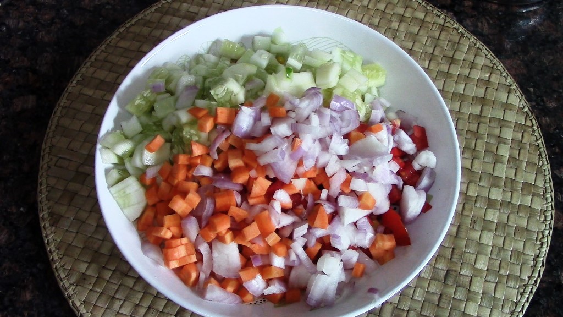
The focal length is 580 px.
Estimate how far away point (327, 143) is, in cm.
38.6
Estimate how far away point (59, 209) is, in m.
0.429
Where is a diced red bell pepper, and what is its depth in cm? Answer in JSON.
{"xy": [396, 227], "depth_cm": 39.2}
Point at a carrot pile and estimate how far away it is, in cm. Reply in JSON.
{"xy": [233, 213], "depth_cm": 37.3}
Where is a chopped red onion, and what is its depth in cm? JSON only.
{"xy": [220, 295], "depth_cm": 36.7}
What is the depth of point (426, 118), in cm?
41.8
